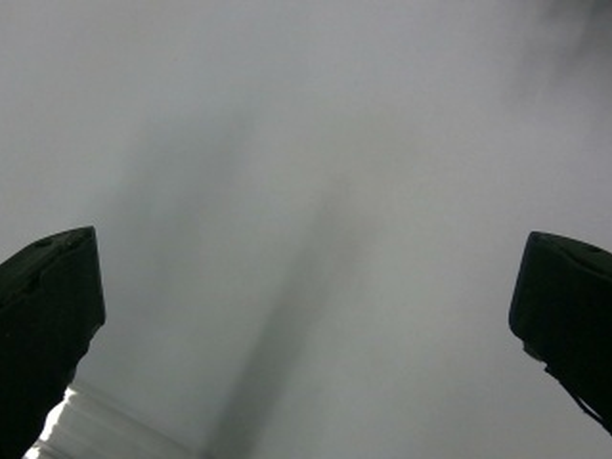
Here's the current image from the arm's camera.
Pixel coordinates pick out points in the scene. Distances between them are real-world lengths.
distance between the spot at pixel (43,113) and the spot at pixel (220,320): 15.8 centimetres
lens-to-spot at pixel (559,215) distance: 23.6 centimetres
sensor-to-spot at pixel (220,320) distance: 20.4 centimetres
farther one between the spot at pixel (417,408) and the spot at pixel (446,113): The spot at pixel (446,113)
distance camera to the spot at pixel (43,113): 22.5 centimetres
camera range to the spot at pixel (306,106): 24.1 centimetres
